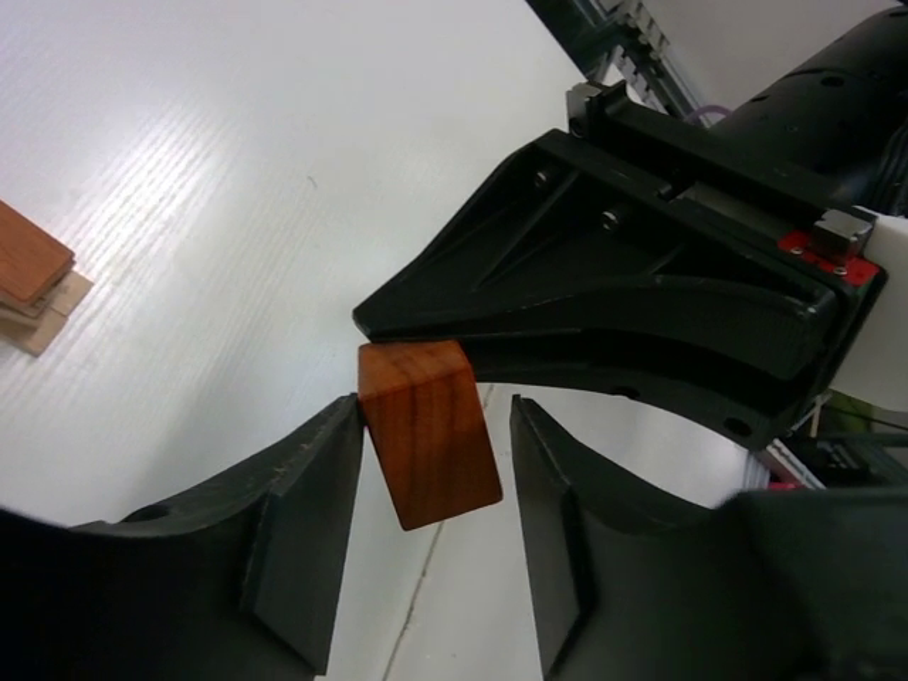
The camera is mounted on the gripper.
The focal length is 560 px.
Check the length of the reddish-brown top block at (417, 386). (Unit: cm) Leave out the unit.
5.0
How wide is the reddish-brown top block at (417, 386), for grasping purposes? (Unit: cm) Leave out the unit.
2.9
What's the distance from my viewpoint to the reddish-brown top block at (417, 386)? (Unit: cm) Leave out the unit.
14.0
